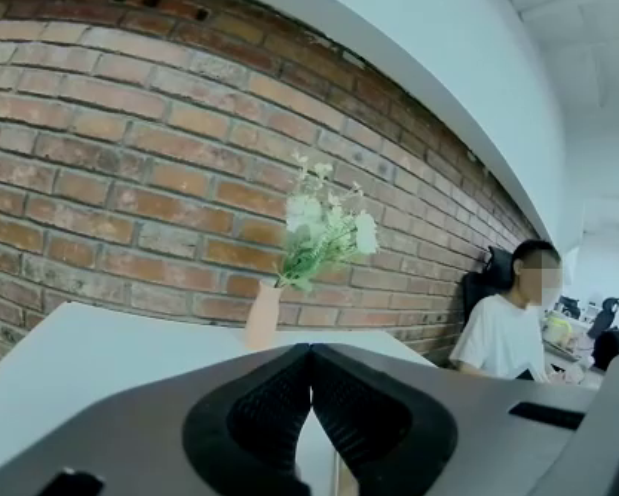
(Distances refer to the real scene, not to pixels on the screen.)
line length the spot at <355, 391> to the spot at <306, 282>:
32.3 cm
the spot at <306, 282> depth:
39.3 cm
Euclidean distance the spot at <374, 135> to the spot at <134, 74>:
54.6 cm
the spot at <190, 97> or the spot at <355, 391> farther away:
the spot at <190, 97>
